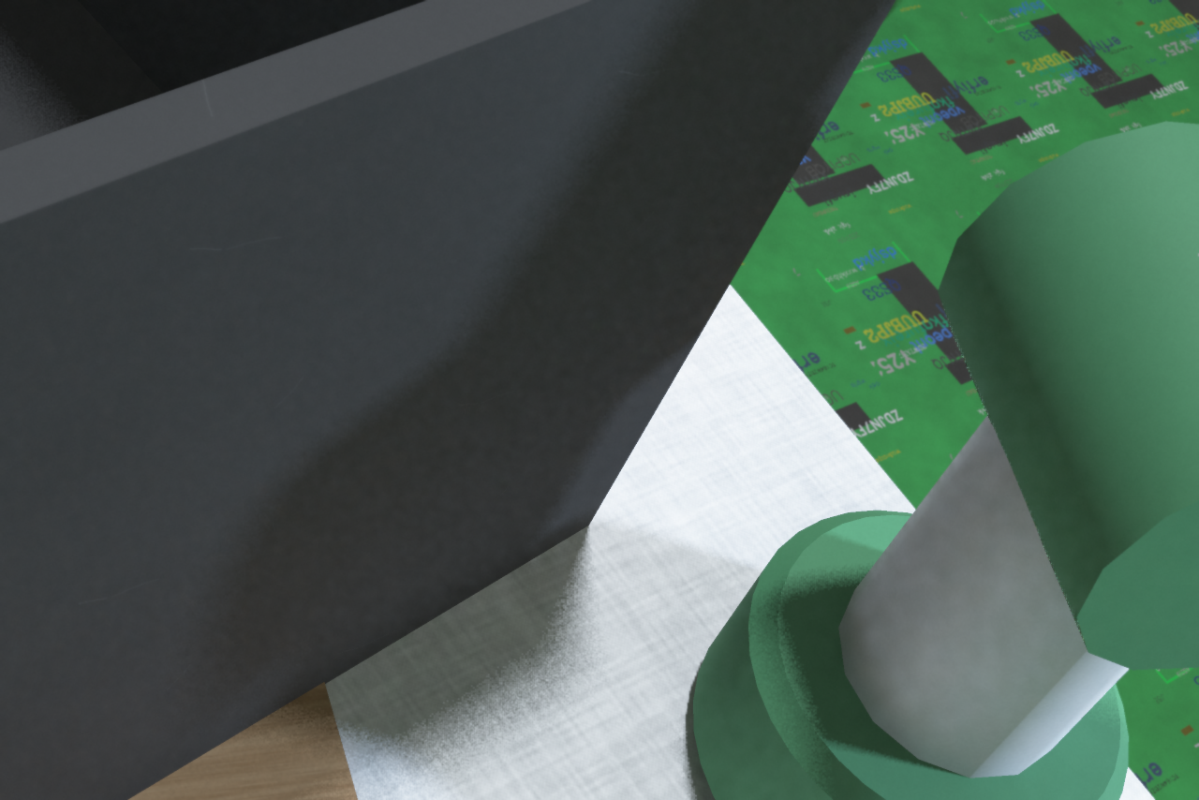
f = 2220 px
Distance from pixel column 584, row 44 to pixel column 1105, row 198 in mm? They're about 100 millimeters apart.
What depth would a depth sensor at the camera report for pixel column 923, row 651 in mm? Depth: 377 millimeters.
Tell which is farther away: pixel column 624, row 629 or pixel column 685, row 255. Looks like pixel column 624, row 629.
Compute the depth of pixel column 584, row 44 in camera coordinates. (Unit: mm) Pixel column 584, row 44 sits about 277 millimeters away.
